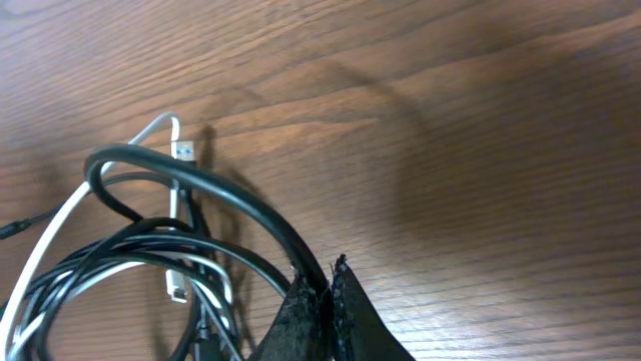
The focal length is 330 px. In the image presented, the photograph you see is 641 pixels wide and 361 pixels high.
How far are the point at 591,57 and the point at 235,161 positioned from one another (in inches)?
7.74

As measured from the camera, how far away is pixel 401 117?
178mm

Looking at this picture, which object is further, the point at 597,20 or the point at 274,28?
the point at 274,28

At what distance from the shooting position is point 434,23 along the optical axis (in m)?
0.18

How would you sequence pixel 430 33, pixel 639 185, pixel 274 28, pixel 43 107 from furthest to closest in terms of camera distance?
pixel 43 107 > pixel 274 28 > pixel 430 33 > pixel 639 185

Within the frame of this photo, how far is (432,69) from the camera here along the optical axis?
177 mm

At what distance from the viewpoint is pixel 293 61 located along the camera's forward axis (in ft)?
0.68

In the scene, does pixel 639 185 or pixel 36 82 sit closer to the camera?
pixel 639 185

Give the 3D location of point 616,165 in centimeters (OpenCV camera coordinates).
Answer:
(13.1, -0.6, 14.2)

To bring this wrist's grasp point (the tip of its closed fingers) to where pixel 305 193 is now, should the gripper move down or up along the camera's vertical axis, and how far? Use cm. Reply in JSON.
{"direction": "up", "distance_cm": 2.7}

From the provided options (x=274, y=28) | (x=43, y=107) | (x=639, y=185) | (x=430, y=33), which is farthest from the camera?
(x=43, y=107)

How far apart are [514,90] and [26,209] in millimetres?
370

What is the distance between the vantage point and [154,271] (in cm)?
21.7

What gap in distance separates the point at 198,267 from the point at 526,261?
0.17 metres

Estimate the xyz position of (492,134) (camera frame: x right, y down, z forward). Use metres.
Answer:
(0.087, -0.022, 0.161)

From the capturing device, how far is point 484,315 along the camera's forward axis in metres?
0.15

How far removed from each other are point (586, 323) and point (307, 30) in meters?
0.21

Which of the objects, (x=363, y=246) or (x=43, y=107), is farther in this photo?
(x=43, y=107)

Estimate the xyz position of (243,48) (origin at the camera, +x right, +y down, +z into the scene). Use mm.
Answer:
(-51, -90, 224)

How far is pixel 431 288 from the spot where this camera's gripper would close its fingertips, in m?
0.09

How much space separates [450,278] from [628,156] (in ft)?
0.31

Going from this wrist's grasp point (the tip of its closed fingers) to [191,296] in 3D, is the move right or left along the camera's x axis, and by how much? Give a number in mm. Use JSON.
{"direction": "left", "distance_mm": 78}

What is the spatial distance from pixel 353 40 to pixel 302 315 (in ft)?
0.57

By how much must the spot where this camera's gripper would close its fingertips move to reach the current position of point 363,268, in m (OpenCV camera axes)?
(0.024, 0.012, 0.076)

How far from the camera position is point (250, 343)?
18.6 cm

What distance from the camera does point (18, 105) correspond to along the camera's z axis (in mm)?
304

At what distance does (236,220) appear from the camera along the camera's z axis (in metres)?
0.20
